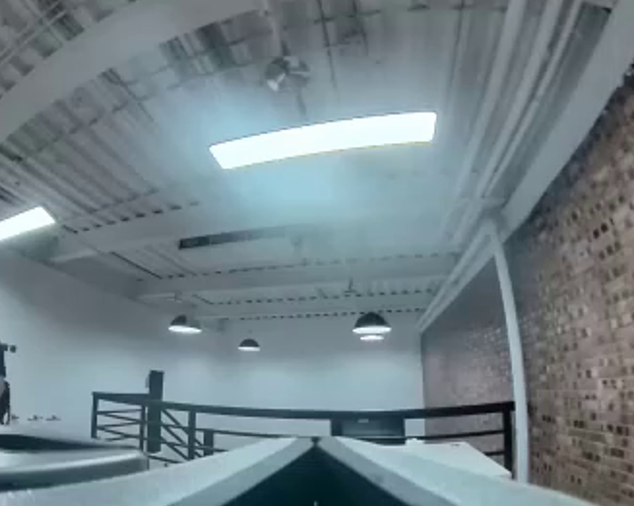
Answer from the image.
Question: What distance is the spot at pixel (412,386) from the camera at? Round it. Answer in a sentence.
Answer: The depth of the spot at pixel (412,386) is 255 inches.

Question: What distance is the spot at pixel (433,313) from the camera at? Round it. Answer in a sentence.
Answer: The depth of the spot at pixel (433,313) is 222 inches.

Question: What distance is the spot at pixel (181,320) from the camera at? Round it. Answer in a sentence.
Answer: The depth of the spot at pixel (181,320) is 170 inches.

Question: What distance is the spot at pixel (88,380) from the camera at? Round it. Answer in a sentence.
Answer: The depth of the spot at pixel (88,380) is 146 inches.

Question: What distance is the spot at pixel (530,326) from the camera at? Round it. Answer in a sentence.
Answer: The depth of the spot at pixel (530,326) is 79 inches.

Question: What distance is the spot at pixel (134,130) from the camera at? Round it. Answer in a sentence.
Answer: The depth of the spot at pixel (134,130) is 81 inches.

